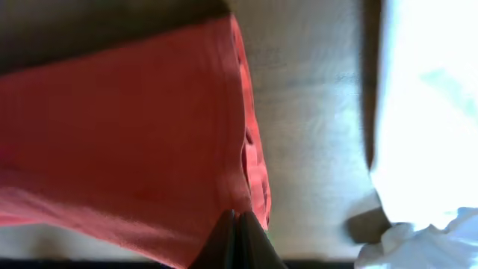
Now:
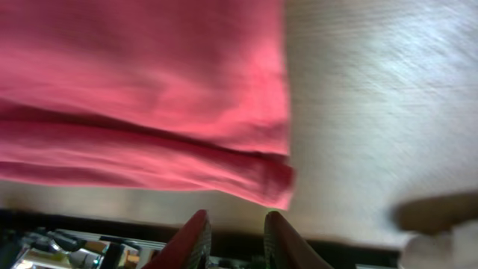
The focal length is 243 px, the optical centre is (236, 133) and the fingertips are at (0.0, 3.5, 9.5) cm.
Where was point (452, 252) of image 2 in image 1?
[382, 252]
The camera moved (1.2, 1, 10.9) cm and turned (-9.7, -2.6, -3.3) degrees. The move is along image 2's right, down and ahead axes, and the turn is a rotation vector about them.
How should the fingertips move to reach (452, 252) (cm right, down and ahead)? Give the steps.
In image 1: (382, 252)
Lens distortion: small
Corrected for the turn = (382, 252) rotated by (9.7, 2.6, 3.3) degrees = (381, 215)
Disparity in x = 381 - 452 = -71 px
Pixels from centre = 381 - 236 = 145 px
Depth = (focal length * move right - pixels from centre * move ahead) / disparity = (243 * 1.2 - 145 * 10.9) / (-71) = (291.6 - 1580.5) / (-71) = -1288.9 / (-71) = 18.2 cm
Right of the camera ~ 16.3 cm
Down from the camera ~ 9.0 cm
Offset = (right, down, depth) - fingertips = (16.3, 9.0, 18.2) - (0.0, 3.5, 9.5) = (16.3, 5.5, 8.7) cm
Between the fingers? no
